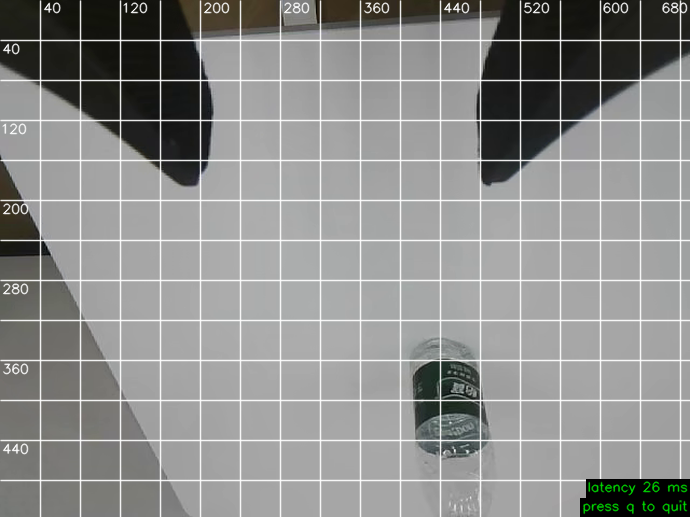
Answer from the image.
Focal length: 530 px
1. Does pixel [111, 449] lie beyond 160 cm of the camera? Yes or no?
No
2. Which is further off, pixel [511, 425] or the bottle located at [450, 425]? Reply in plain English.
Comparing the bottle located at [450, 425] and pixel [511, 425], the more distant object is pixel [511, 425].
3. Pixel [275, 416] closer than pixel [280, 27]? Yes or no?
No
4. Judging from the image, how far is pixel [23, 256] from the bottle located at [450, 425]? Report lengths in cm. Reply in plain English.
Pixel [23, 256] and the bottle located at [450, 425] sit about 124.8 cm from each other.
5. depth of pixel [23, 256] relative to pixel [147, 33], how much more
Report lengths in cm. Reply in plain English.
The front-to-back separation from pixel [147, 33] back to pixel [23, 256] is 120.8 cm.
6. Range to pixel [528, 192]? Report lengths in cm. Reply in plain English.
Looking through the camera, pixel [528, 192] is about 37.0 cm away.
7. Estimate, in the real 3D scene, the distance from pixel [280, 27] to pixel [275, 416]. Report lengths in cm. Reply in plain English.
Going straight from pixel [280, 27] to pixel [275, 416] covers 38.5 cm.
